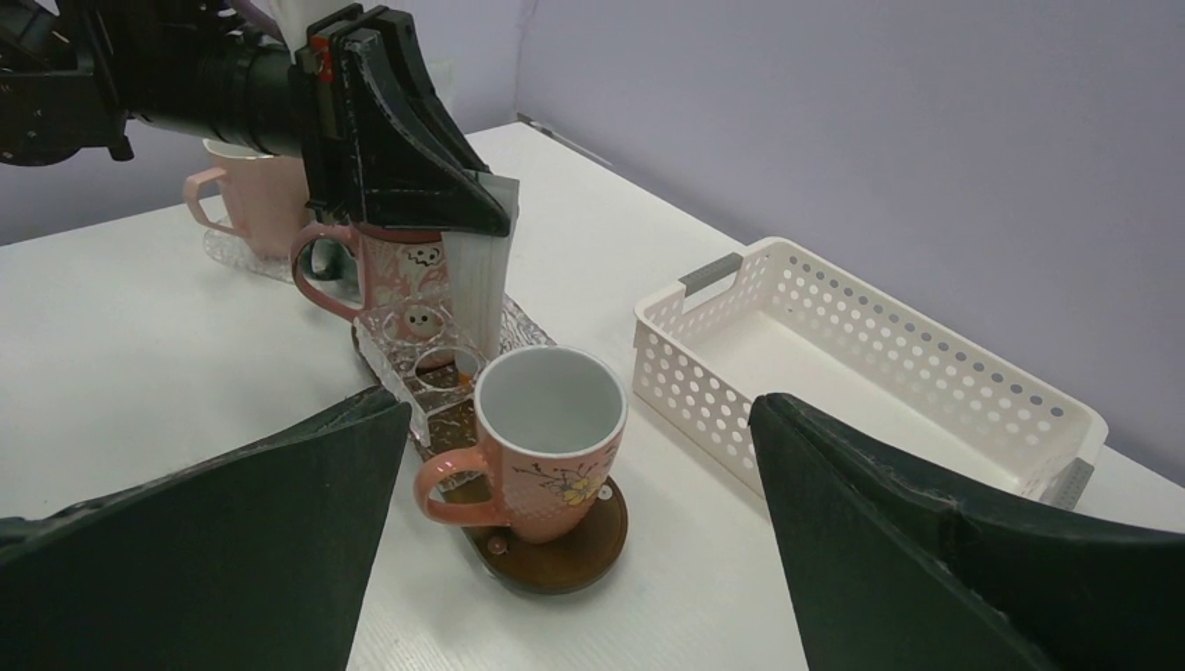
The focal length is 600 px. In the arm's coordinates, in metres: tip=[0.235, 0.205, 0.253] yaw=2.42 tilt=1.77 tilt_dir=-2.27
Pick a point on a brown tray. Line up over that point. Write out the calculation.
Brown tray: at (566, 557)
Spot straight below the gripper: below the picture
Offset right in the picture ≈ 0.015 m
Offset up in the picture ≈ 0.095 m
Picture right, in the arm's axes = (cos(yaw), sin(yaw)) = (cos(2.42), sin(2.42)) = (-0.751, 0.661)
Picture up, in the arm's axes = (-sin(yaw), cos(yaw)) = (-0.661, -0.751)
Move = offset right × picture right + offset up × picture up = 0.015 × (-0.751, 0.661) + 0.095 × (-0.661, -0.751) = (-0.074, -0.061) m
New position = tip + move = (0.235, 0.205) + (-0.074, -0.061) = (0.161, 0.144) m
Distance to move = √((-0.074)² + (-0.061)²) = 0.096 m
Lined up before the move (within 0.02 m)? 0.096 ≥ 0.02, so no
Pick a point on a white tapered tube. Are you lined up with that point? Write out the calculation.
White tapered tube: at (474, 287)
Spot straight below the gripper: below the picture
Offset right in the picture ≈ -0.057 m
Offset up in the picture ≈ 0.208 m
Picture right, in the arm's axes = (cos(yaw), sin(yaw)) = (cos(2.42), sin(2.42)) = (-0.751, 0.661)
Picture up, in the arm's axes = (-sin(yaw), cos(yaw)) = (-0.661, -0.751)
Move = offset right × picture right + offset up × picture up = -0.057 × (-0.751, 0.661) + 0.208 × (-0.661, -0.751) = (-0.095, -0.194) m
New position = tip + move = (0.235, 0.205) + (-0.095, -0.194) = (0.140, 0.011) m
Distance to move = √((-0.095)² + (-0.194)²) = 0.216 m
Lined up (within 0.02 m)? 0.216 ≥ 0.02, so no
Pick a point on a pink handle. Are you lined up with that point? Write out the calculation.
Pink handle: at (436, 512)
Spot straight below the gripper: below the picture
Offset right in the picture ≈ -0.059 m
Offset up in the picture ≈ 0.085 m
Picture right, in the arm's axes = (cos(yaw), sin(yaw)) = (cos(2.42), sin(2.42)) = (-0.751, 0.661)
Picture up, in the arm's axes = (-sin(yaw), cos(yaw)) = (-0.661, -0.751)
Move = offset right × picture right + offset up × picture up = -0.059 × (-0.751, 0.661) + 0.085 × (-0.661, -0.751) = (-0.012, -0.103) m
New position = tip + move = (0.235, 0.205) + (-0.012, -0.103) = (0.223, 0.102) m
Distance to move = √((-0.012)² + (-0.103)²) = 0.104 m
Lined up (within 0.02 m)? 0.104 ≥ 0.02, so no
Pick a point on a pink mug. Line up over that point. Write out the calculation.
Pink mug: at (380, 281)
Spot straight below the gripper: below the picture
Offset right in the picture ≈ -0.123 m
Offset up in the picture ≈ 0.235 m
Picture right, in the arm's axes = (cos(yaw), sin(yaw)) = (cos(2.42), sin(2.42)) = (-0.751, 0.661)
Picture up, in the arm's axes = (-sin(yaw), cos(yaw)) = (-0.661, -0.751)
Move = offset right × picture right + offset up × picture up = -0.123 × (-0.751, 0.661) + 0.235 × (-0.661, -0.751) = (-0.063, -0.258) m
New position = tip + move = (0.235, 0.205) + (-0.063, -0.258) = (0.172, -0.053) m
Distance to move = √((-0.063)² + (-0.258)²) = 0.266 m
Lined up before the move (within 0.02 m)? 0.266 ≥ 0.02, so no
